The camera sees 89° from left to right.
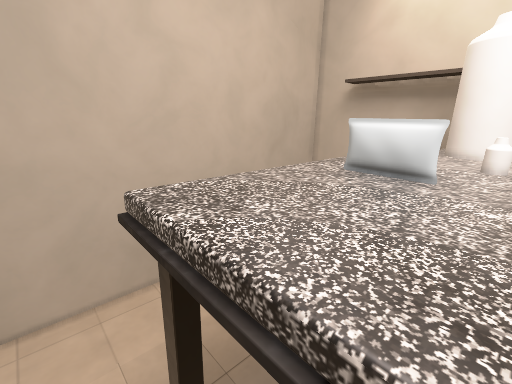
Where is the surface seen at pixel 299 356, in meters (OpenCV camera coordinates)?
(0.038, 0.144, 0.230)

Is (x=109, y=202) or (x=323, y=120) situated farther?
(x=323, y=120)

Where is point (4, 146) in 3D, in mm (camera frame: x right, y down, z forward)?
(-960, -174, 1001)

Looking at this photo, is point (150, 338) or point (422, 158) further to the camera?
point (150, 338)

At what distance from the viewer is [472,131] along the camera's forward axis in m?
1.08

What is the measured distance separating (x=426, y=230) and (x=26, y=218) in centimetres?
139.8

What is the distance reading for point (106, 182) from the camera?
1.26 meters

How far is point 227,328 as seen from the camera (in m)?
0.28

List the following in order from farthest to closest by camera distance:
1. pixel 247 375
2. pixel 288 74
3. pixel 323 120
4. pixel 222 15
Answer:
pixel 323 120, pixel 288 74, pixel 222 15, pixel 247 375

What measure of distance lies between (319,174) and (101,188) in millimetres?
1047

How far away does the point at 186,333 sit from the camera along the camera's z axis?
24.74 inches

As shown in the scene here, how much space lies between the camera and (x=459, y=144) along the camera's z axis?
1.13 m

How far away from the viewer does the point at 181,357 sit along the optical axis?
63.4cm

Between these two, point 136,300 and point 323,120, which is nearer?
point 136,300

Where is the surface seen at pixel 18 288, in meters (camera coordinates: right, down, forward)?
(-1.017, 0.413, 1.123)

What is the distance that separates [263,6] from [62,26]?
3.726ft

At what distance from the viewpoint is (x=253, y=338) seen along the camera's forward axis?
25.6 cm

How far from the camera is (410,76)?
152.7 cm

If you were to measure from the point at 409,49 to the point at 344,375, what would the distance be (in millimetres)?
1991

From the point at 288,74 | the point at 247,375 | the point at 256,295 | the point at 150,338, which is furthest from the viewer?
the point at 288,74

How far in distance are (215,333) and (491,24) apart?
2.07 metres

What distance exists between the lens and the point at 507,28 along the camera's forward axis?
3.185 feet

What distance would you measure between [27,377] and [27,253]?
470mm
